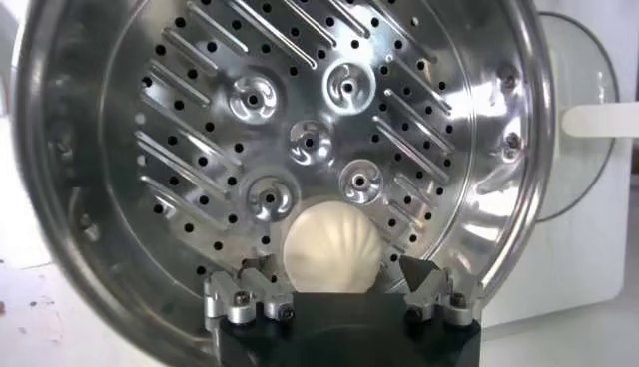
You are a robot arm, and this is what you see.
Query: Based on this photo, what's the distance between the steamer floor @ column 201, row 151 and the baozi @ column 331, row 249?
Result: 11.7 centimeters
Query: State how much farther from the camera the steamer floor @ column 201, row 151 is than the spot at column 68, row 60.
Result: 6.5 centimeters
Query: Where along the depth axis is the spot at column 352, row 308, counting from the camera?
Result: 15.7 centimeters
